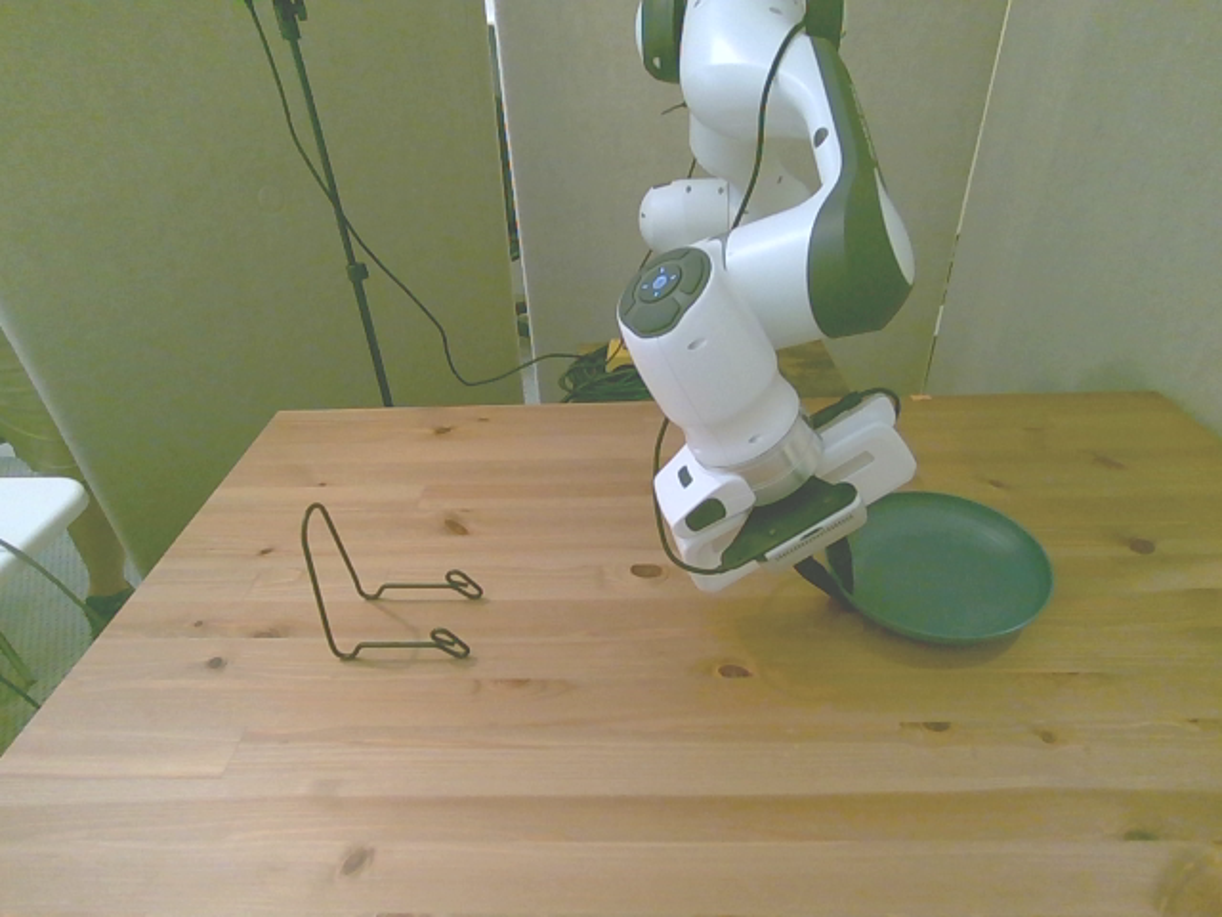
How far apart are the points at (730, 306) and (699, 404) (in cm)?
6.5
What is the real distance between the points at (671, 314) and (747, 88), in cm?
25.8
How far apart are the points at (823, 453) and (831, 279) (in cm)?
13.4
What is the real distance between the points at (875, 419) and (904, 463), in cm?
5.0
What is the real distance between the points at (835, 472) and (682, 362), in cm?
17.8
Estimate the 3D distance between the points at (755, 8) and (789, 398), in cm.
33.1
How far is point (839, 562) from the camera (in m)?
0.63
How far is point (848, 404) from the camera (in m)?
0.55
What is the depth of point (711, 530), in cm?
56.4
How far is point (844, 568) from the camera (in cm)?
63.5
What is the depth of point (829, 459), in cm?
55.7
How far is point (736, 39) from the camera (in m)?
0.59
